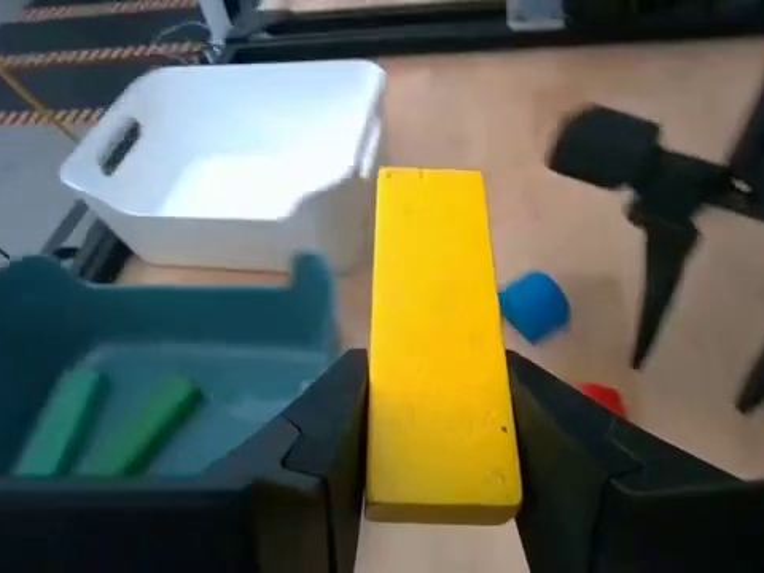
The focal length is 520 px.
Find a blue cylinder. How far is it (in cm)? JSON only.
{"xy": [534, 303], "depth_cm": 29.3}
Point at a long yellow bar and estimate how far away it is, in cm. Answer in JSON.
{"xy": [435, 336], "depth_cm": 9.5}
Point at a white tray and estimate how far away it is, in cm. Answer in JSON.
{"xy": [237, 159], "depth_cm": 44.2}
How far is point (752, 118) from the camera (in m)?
0.199
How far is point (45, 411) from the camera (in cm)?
30.5
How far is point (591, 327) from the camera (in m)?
0.300
